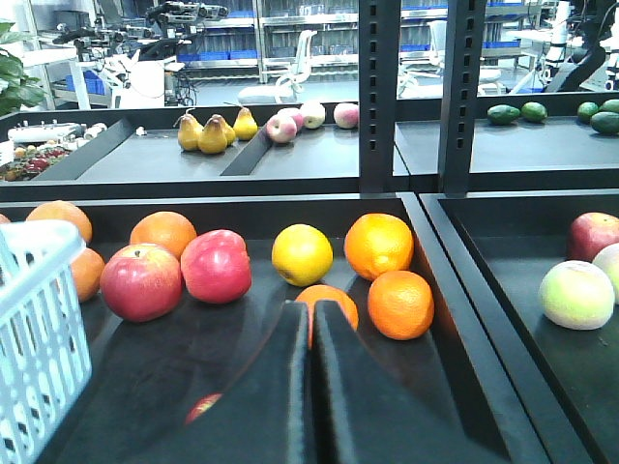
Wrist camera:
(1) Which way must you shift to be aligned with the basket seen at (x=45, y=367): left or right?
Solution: left
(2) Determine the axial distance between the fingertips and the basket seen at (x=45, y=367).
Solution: 8.3 inches
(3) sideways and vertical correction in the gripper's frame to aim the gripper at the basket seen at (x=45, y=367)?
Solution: 7.8 inches to the left, 6.8 inches down
